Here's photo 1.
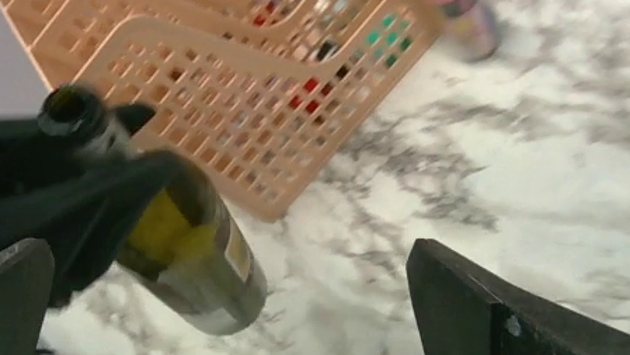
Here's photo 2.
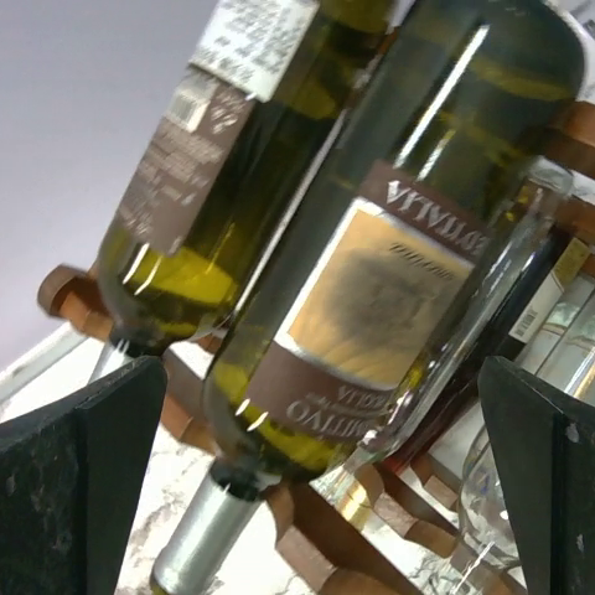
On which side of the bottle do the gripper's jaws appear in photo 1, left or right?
Right
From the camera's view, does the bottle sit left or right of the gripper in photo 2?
Right
